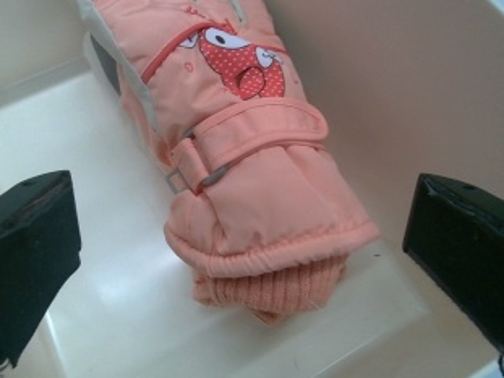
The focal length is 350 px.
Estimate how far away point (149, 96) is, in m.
0.153
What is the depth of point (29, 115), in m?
0.247
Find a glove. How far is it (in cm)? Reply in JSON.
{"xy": [256, 163], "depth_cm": 13.9}
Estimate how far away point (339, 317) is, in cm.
21.0
